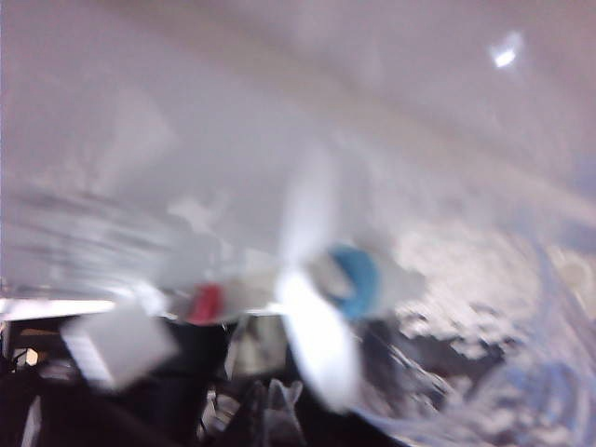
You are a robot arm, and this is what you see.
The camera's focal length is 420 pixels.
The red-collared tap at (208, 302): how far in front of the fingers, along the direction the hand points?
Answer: Approx. 9.7 centimetres.
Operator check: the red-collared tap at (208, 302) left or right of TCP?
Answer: left
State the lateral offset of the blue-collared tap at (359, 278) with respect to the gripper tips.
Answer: 2.6 centimetres to the right, roughly.
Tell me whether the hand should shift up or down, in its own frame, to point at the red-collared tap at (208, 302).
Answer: The gripper should go down.
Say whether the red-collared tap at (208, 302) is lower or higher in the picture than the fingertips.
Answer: In the picture, the red-collared tap at (208, 302) appears higher than the fingertips.
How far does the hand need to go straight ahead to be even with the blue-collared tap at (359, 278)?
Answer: 4.6 centimetres more.
